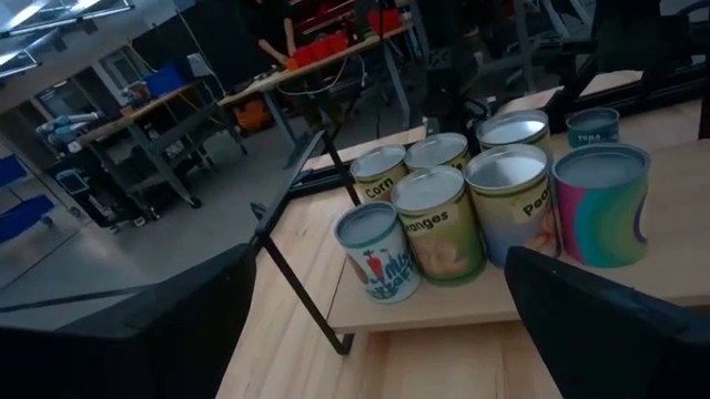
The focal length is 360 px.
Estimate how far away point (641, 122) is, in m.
0.51
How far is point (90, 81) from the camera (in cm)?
449.9
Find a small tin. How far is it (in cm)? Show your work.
Location: (600, 172)
Edge pixels: (601, 144), (601, 266)
Size in pixels = 266 − 144 = 122 px
Actual size ≈ 10.2 cm
Depth = focal length × actual size / size in pixels = 360 × 10.2 / 122 = 30.1 cm
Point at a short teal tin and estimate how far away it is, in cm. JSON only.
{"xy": [592, 123], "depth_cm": 50.7}
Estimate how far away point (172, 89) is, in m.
3.65
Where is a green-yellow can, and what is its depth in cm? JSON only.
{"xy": [429, 197], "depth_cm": 31.2}
